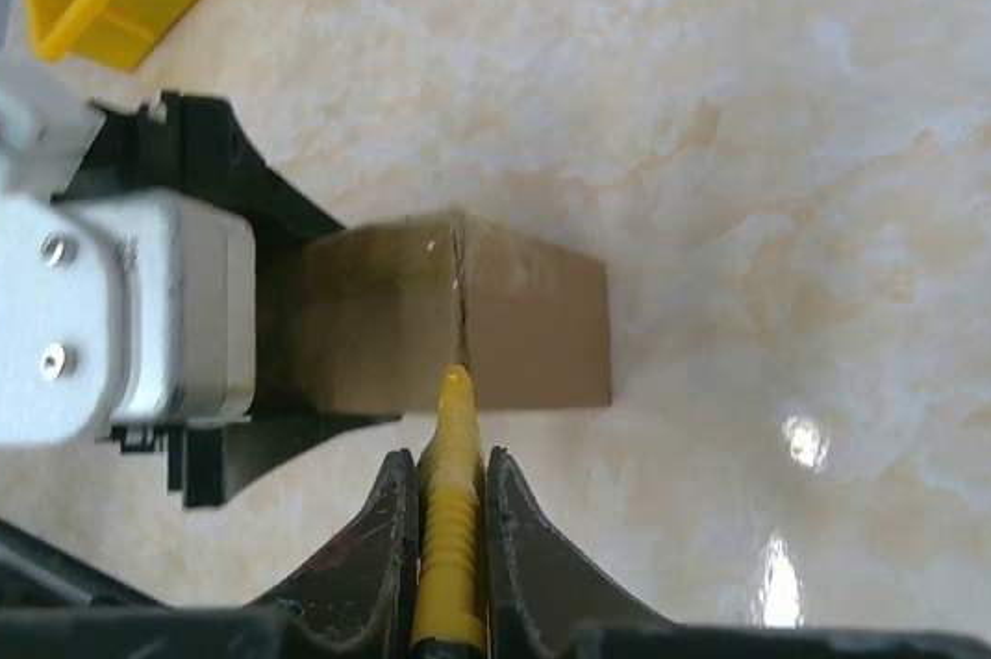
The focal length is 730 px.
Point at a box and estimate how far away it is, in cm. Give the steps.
Pixel: (365, 311)
Opposite edges: (426, 216), (433, 410)
Apparent size = sqrt((433 - 426)^2 + (410 - 216)^2) = 194 px
Actual size: about 5.9 cm
Distance from the camera = focal length * actual size / apparent size = 730 * 5.9 / 194 = 22.2 cm
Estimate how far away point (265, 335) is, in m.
0.254
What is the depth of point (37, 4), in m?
0.503
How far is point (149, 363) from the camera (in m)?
0.125
